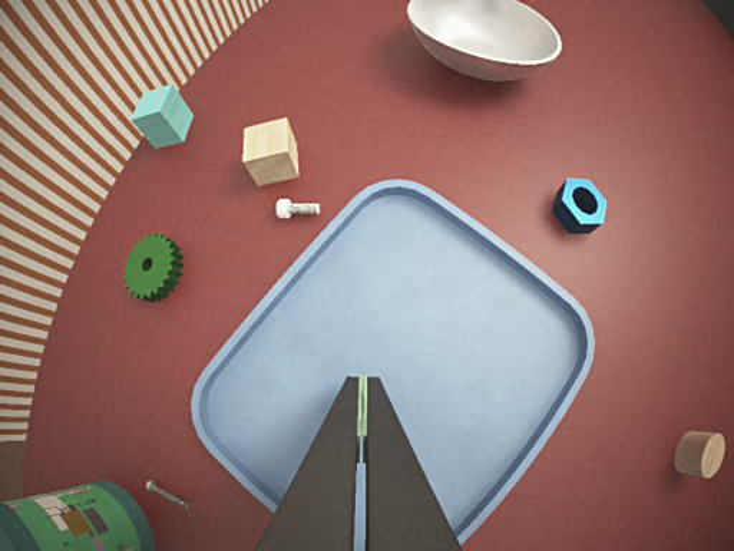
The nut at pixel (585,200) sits 7.3 inches from the camera.
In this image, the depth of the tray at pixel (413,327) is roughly 6.8 inches.
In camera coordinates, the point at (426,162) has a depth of 8.1 inches.
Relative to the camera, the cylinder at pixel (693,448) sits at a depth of 4.8 inches.
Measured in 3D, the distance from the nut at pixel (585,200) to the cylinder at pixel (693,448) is 7.6 inches.
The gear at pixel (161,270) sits 7.1 inches from the camera.
